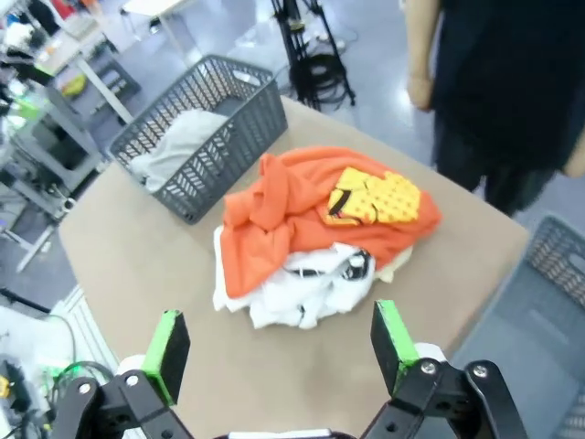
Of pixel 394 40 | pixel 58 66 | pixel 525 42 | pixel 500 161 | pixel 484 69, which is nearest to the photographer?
pixel 525 42

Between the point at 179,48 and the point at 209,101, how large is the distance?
54.88 inches

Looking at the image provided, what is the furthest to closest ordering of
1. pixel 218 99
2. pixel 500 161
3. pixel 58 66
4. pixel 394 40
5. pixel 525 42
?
pixel 394 40
pixel 58 66
pixel 218 99
pixel 500 161
pixel 525 42

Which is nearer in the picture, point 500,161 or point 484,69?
point 484,69

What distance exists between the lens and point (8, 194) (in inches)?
84.04

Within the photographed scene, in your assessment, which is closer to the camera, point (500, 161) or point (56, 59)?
point (500, 161)

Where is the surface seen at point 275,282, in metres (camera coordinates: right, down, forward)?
(-0.021, 0.065, 0.393)

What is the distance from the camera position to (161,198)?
0.493 metres

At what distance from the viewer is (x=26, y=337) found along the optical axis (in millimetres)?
562

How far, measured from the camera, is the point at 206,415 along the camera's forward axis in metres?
0.422

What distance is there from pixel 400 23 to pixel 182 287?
2.517 m

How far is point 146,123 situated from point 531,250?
0.709 m

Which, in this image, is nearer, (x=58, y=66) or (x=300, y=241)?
(x=300, y=241)

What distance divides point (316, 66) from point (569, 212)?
1757mm

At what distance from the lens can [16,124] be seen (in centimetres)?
148.2

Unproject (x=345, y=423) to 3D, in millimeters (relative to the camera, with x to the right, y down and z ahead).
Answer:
(68, 254, 374)

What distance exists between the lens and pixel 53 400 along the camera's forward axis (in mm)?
587

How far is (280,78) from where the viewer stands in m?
2.036

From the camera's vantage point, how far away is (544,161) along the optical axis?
1.710 feet

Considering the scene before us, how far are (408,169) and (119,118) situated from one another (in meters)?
2.641

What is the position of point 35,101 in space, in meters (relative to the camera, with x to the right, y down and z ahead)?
(-1.760, -0.861, 1.651)

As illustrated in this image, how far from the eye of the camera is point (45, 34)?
60.01 inches

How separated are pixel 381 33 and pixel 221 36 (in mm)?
1410
